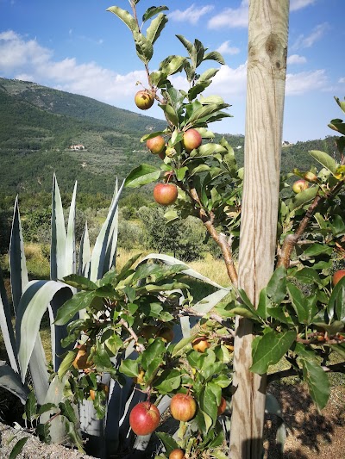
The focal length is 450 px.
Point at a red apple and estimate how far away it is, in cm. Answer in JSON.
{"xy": [144, 418], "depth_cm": 95.3}
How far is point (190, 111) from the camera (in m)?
1.038
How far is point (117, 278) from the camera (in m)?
1.002
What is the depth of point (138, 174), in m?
1.008
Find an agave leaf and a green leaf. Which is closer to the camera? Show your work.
Agave leaf: at (17, 258), depth ≈ 185.8 cm
Green leaf: at (316, 382), depth ≈ 77.3 cm
Comparison: 77.3 < 185.8
Closer: green leaf
